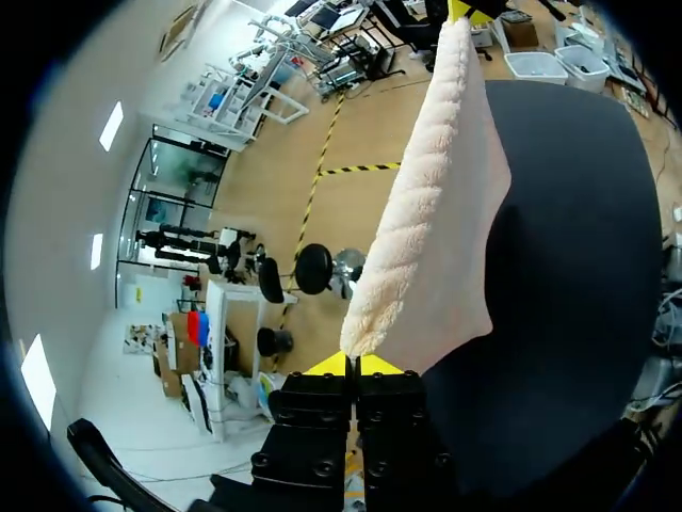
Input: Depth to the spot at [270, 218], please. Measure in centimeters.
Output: Around 229.7 cm
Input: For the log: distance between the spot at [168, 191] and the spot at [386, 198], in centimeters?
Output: Around 397.4 cm
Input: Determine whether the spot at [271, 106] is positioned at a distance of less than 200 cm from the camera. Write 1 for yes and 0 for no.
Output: 0
